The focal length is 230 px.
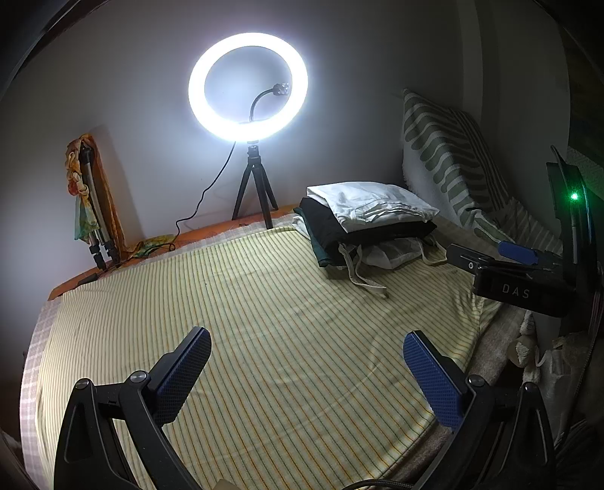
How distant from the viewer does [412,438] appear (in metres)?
0.17

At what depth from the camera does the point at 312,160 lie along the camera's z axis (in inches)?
24.95

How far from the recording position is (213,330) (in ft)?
0.98

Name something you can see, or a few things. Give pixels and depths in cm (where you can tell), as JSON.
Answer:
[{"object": "white garment", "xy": [372, 205], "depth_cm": 43.8}, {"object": "coloured cloth", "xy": [89, 200]}, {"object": "small tripod", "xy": [254, 161], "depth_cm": 50.3}, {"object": "yellow striped sheet", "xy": [245, 320], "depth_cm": 31.7}, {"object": "cable", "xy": [196, 211]}]

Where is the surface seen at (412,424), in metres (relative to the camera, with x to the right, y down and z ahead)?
(0.116, 0.179, 0.181)

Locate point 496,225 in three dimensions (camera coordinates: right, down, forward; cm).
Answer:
(59.1, -10.4, 52.3)

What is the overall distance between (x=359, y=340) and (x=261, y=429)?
16.8cm

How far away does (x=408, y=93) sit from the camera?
23.88 inches

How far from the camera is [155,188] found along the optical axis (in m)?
0.46

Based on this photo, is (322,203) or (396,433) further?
(322,203)

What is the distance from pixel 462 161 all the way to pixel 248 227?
0.74m

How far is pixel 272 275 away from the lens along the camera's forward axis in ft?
1.31

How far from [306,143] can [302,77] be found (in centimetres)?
21.4

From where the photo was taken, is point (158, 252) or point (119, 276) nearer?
point (119, 276)

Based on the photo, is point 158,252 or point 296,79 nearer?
point 296,79

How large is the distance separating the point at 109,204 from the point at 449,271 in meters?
0.74

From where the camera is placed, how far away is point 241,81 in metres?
0.40

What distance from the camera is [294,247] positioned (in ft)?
1.54
